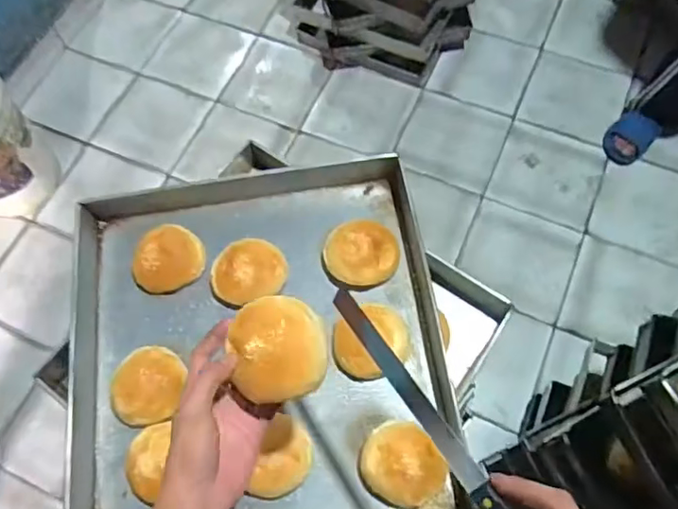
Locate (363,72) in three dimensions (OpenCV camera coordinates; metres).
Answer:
(0.084, -0.625, 1.977)

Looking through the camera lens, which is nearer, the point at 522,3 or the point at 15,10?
the point at 15,10

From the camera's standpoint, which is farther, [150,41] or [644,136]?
[150,41]

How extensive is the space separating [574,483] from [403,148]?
1.26 meters

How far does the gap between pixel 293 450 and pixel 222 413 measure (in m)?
0.18

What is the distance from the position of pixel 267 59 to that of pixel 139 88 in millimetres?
466

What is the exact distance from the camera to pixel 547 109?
1.92 metres

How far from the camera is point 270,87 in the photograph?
1.99m

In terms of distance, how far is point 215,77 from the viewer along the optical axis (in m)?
2.04

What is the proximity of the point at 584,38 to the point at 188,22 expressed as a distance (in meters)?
1.46

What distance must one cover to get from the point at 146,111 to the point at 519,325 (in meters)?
1.43

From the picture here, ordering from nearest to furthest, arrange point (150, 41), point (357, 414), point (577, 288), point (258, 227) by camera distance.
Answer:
point (357, 414) < point (258, 227) < point (577, 288) < point (150, 41)

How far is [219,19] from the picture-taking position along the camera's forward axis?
7.310 ft

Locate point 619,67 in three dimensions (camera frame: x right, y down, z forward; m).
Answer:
(0.979, -0.651, 2.008)

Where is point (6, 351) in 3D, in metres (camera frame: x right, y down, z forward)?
(-0.949, 0.276, 1.644)

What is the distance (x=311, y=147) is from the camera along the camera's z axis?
1.89 metres

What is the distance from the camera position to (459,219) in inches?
67.50

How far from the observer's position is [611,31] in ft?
6.71

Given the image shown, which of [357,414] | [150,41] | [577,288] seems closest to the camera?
[357,414]

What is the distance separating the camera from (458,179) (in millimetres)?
1783

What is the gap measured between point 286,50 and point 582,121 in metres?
1.04

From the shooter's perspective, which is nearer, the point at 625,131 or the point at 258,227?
the point at 258,227

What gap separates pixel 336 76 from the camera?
1.98 meters
